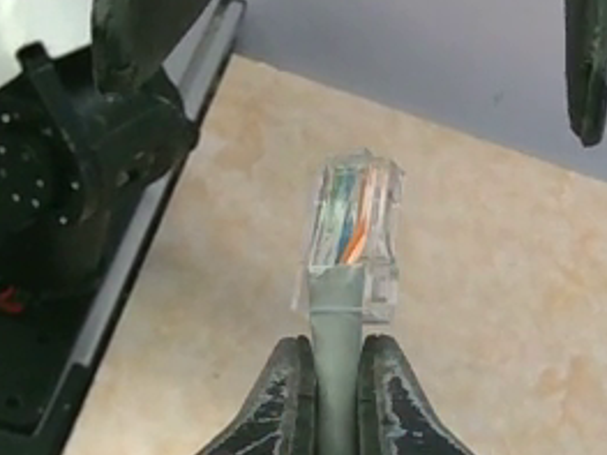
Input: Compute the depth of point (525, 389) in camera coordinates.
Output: approx. 0.585 metres
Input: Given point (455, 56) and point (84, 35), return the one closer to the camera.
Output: point (84, 35)
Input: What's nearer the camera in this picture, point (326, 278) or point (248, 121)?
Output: point (326, 278)
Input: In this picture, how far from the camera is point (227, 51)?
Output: approx. 0.742 metres
